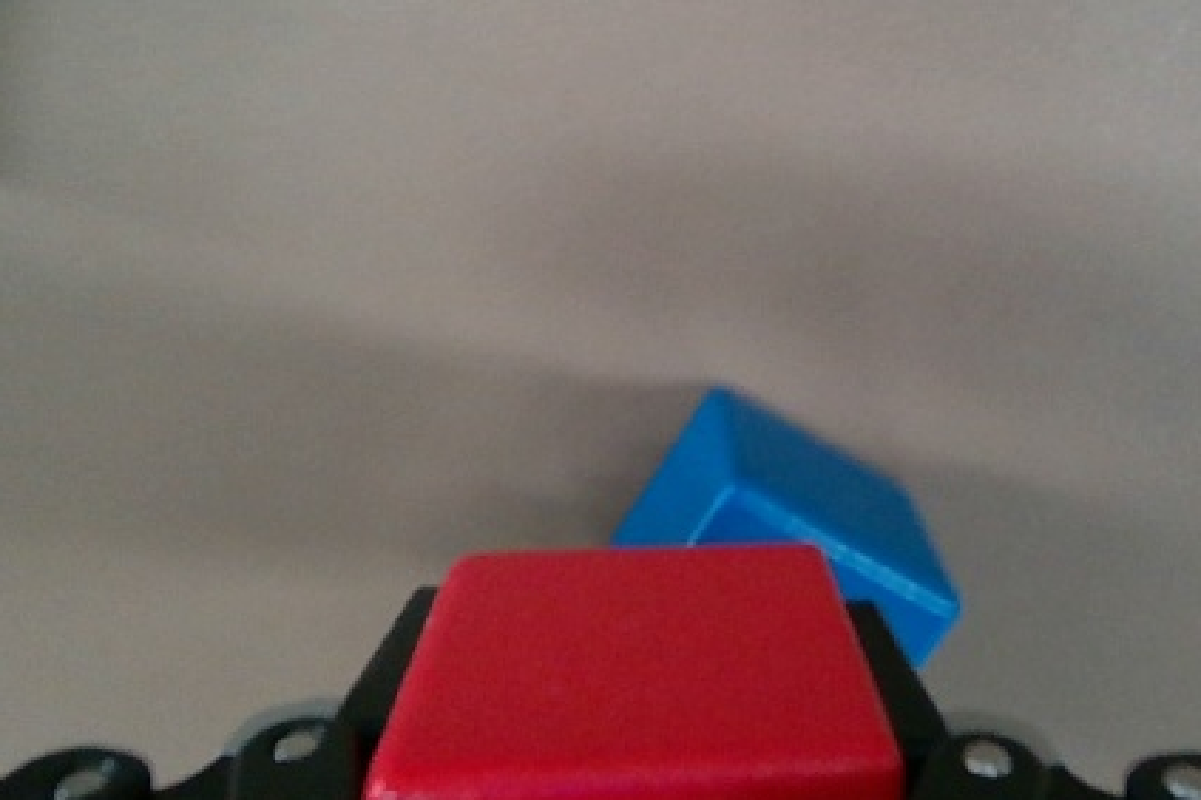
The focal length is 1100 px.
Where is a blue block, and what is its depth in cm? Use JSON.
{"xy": [745, 478], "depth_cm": 18.7}
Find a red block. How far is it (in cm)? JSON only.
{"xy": [640, 739], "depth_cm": 10.8}
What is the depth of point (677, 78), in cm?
21.4
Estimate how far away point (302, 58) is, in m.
0.209
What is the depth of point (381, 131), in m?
0.212
